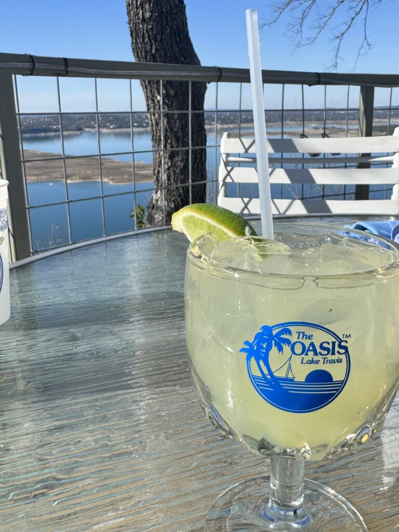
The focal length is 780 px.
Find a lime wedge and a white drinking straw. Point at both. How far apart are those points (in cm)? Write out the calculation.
Lime wedge: pixel (210, 222), depth ~ 40.3 cm
White drinking straw: pixel (260, 124), depth ~ 39.2 cm
Difference in the image plane ~ 5.5 cm
Depth difference = 40.3 - 39.2 = 1.1 cm
Straight-line distance = sqrt(difference in the image plane**2 + depth difference**2) = sqrt(5.5**2 + 1.1**2) = 5.6 cm
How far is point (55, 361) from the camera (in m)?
0.449
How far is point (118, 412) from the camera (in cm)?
41.5
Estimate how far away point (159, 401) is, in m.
0.421
